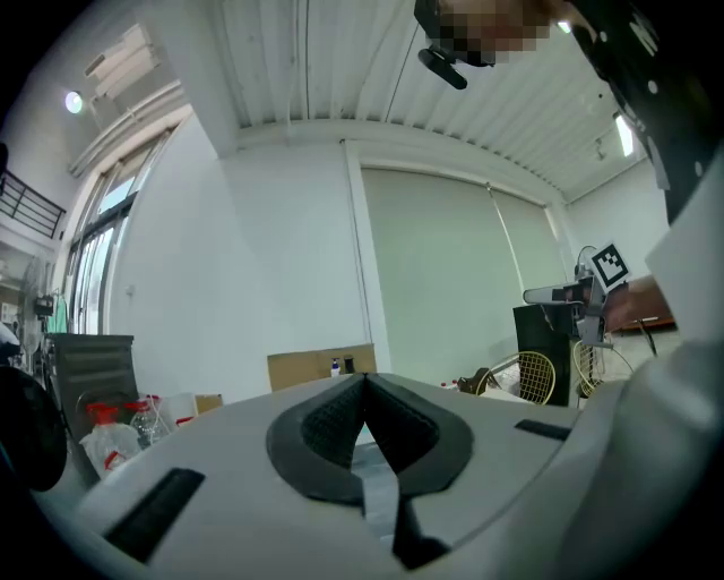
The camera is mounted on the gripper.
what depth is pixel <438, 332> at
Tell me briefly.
That's 1.25 m.
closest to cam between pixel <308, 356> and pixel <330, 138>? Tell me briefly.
Looks like pixel <308, 356>.
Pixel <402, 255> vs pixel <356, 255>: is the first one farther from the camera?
Yes
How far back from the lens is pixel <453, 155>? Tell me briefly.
It's roughly 1.46 m from the lens.
